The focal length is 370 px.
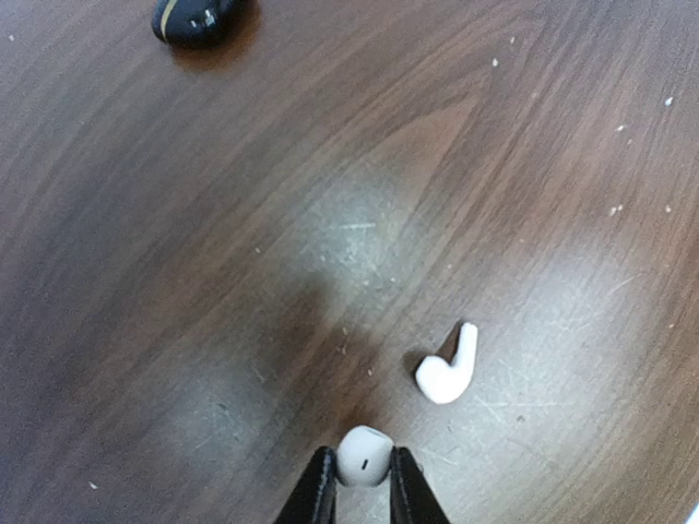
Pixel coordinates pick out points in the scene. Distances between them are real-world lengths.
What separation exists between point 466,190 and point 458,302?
4.6 cm

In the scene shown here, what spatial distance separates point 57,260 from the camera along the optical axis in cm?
13.6

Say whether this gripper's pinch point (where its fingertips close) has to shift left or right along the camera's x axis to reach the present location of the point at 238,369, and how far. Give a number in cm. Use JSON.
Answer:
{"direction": "left", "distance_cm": 4.8}

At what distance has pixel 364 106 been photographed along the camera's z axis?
0.145 metres

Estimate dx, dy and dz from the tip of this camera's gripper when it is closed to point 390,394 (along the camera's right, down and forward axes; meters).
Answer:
(0.011, -0.007, 0.041)

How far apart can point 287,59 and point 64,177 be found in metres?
0.125

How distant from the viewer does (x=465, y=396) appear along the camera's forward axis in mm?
134

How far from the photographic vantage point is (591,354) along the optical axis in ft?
0.449

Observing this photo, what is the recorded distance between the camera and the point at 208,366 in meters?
0.133

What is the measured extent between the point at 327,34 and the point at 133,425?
0.649 feet

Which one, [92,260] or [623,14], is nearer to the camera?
[92,260]

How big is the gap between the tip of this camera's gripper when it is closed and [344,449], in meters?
0.009

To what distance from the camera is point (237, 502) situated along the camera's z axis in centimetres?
12.8

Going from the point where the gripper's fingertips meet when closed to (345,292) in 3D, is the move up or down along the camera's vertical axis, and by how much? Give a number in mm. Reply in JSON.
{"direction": "up", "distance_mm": 46}

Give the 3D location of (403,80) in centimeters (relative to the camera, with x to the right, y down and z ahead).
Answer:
(2.0, -8.5, 14.7)

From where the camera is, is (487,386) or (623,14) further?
(623,14)

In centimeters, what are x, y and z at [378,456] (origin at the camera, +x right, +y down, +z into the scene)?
(0.5, 4.8, 8.7)

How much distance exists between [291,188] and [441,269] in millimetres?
67

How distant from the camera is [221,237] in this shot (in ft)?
0.454

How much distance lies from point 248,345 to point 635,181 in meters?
0.196

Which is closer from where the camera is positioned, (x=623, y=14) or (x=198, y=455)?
(x=198, y=455)

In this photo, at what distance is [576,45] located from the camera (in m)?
0.153

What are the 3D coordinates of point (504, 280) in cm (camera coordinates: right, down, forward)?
(5.8, 0.3, 13.9)

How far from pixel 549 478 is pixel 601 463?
0.030 metres

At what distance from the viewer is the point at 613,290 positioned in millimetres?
140
